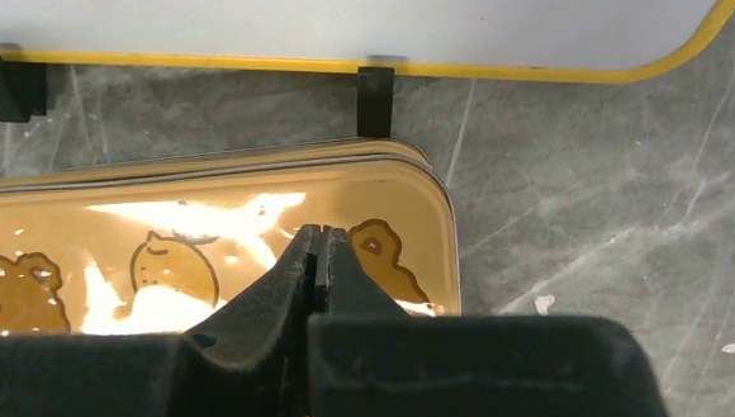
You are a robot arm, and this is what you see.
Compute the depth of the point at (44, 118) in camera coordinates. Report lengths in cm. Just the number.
23.8

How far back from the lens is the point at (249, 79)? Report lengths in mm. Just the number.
229

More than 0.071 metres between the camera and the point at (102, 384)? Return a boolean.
False

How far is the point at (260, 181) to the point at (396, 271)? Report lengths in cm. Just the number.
5.0

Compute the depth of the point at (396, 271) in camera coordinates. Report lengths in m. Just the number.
0.171

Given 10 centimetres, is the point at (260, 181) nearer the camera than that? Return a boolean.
False

